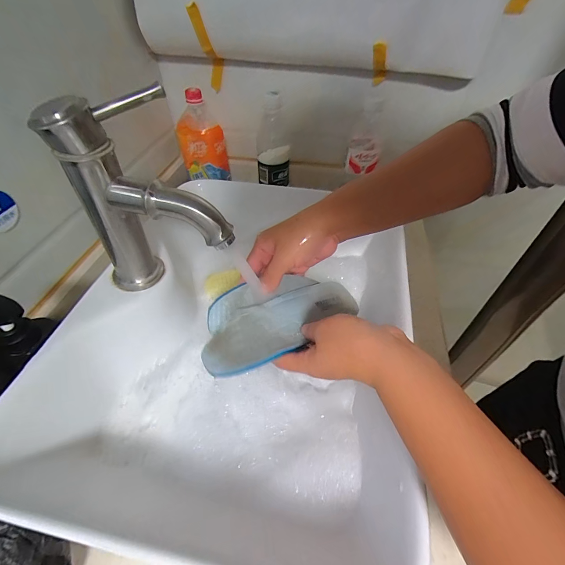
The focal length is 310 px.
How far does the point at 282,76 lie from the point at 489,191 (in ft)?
1.484

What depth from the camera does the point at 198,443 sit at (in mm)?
324

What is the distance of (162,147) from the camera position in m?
0.678

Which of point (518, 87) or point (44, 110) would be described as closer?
point (44, 110)

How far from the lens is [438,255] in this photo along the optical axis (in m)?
0.864

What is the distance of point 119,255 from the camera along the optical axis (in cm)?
32.2

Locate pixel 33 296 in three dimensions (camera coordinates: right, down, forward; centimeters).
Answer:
(-34.4, 1.9, 42.3)

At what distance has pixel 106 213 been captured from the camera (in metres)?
0.284

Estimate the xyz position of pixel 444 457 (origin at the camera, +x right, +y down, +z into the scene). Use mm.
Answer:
(99, 108, 188)

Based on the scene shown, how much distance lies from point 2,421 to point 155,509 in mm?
153

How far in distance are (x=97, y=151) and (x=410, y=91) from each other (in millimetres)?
644

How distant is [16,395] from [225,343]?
188mm

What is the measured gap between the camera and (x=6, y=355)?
310mm

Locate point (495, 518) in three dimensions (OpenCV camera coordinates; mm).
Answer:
(113, 125, 162)

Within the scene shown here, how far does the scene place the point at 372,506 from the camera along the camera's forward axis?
26.2 centimetres

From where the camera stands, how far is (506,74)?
0.515m

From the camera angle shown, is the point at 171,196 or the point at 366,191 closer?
the point at 171,196

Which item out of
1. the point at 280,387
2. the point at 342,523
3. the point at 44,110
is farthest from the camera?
the point at 280,387

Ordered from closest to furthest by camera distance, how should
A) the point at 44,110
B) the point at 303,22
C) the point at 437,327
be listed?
1. the point at 44,110
2. the point at 303,22
3. the point at 437,327

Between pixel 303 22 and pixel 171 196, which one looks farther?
pixel 303 22

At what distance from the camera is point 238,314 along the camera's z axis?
336mm

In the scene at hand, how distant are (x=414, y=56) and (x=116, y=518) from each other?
2.420 ft

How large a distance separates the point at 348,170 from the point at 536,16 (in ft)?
1.118
